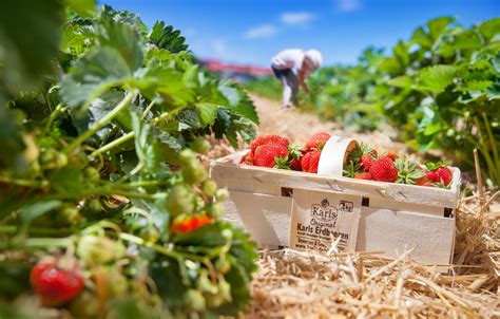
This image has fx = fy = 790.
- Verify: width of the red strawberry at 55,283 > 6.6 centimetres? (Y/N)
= N.
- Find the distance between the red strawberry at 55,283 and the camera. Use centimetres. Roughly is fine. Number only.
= 59
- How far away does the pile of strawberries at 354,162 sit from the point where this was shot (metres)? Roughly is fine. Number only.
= 0.90
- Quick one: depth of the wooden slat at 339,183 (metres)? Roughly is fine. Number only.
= 0.83
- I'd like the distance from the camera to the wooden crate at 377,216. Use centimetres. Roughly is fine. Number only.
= 84
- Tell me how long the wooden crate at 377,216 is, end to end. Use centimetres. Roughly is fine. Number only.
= 26
